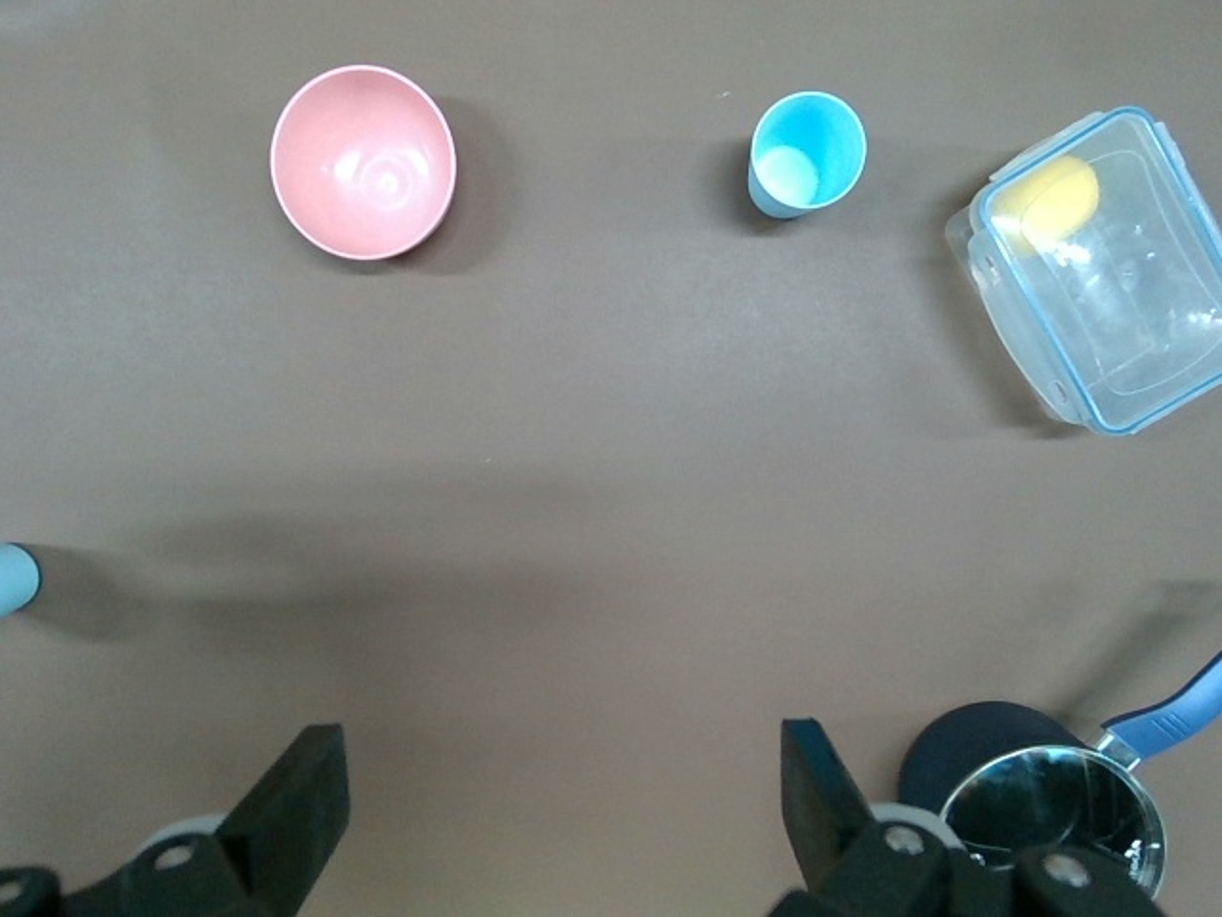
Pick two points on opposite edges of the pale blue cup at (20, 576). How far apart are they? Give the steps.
True span ≈ 5.1 cm
Edges: (20, 547), (20, 608)
Span in pixels = 608 − 547 = 61 px
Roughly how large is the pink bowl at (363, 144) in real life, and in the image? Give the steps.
True span ≈ 13.8 cm
Edges: (362, 65), (362, 258)
Span in pixels = 258 − 65 = 193 px
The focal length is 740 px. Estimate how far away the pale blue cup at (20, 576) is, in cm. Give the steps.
Depth = focal length × true span ÷ span in pixels = 740 × 5.1 ÷ 61 = 61.9 cm
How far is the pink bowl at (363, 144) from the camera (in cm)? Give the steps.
Depth = focal length × true span ÷ span in pixels = 740 × 13.8 ÷ 193 = 52.9 cm
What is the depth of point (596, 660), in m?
0.63
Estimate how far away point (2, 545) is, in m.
0.62
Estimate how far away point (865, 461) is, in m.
0.60
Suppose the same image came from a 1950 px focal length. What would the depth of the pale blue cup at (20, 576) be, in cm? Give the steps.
Depth = focal length × true span ÷ span in pixels = 1950 × 5.1 ÷ 61 = 163.0 cm
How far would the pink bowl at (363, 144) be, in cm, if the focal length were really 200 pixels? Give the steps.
Depth = focal length × true span ÷ span in pixels = 200 × 13.8 ÷ 193 = 14.3 cm
